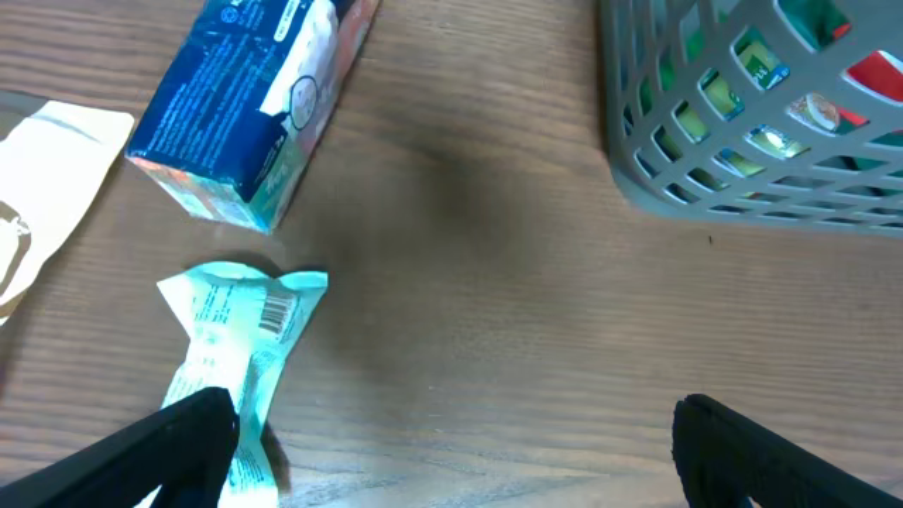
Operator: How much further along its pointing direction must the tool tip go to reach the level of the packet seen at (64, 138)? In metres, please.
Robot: 0.180 m
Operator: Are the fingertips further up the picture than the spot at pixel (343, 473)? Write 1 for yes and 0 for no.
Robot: 1
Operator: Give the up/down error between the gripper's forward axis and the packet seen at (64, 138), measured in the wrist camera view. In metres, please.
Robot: 0.020 m up
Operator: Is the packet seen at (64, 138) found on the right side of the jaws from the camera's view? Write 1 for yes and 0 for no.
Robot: 0
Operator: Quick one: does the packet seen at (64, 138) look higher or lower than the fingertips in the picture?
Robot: higher
